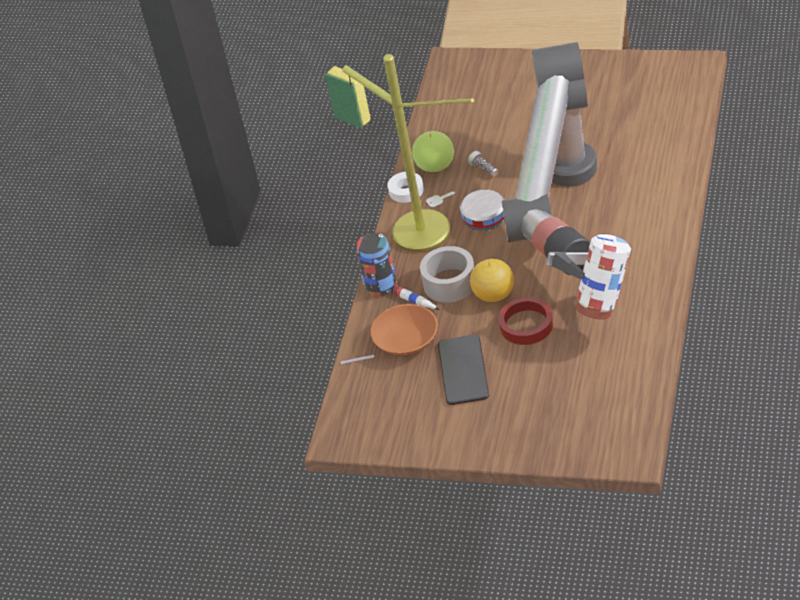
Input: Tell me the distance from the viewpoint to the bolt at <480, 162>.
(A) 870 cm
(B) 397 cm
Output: B
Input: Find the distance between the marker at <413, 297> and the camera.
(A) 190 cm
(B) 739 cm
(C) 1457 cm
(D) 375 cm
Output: D
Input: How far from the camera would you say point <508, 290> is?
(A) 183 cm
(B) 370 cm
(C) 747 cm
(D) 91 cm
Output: B
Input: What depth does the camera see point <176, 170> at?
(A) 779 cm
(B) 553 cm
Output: B
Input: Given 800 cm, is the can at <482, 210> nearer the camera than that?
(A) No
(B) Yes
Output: B
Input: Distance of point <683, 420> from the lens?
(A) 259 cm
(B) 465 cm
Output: B
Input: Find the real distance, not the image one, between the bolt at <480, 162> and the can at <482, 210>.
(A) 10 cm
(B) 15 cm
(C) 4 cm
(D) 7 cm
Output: B
